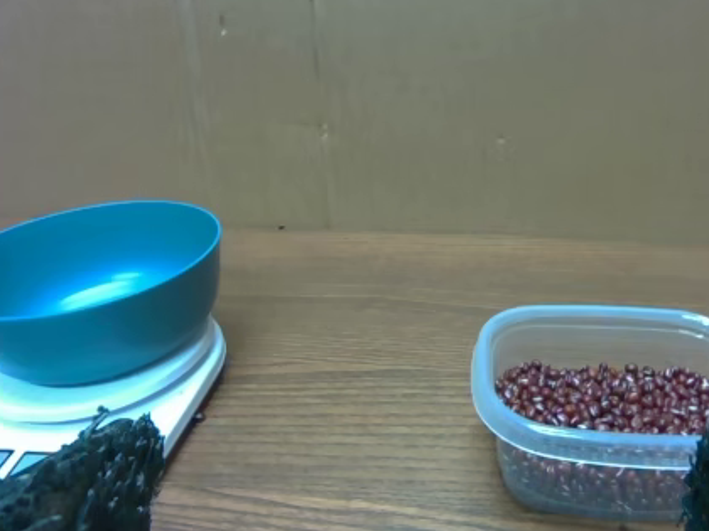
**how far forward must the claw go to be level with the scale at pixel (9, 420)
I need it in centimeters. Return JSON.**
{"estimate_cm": 17.5}

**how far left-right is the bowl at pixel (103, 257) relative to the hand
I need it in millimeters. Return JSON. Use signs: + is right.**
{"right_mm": -257}

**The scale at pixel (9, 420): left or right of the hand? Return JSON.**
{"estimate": "left"}

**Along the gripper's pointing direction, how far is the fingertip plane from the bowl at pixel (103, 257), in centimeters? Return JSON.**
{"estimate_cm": 31.0}

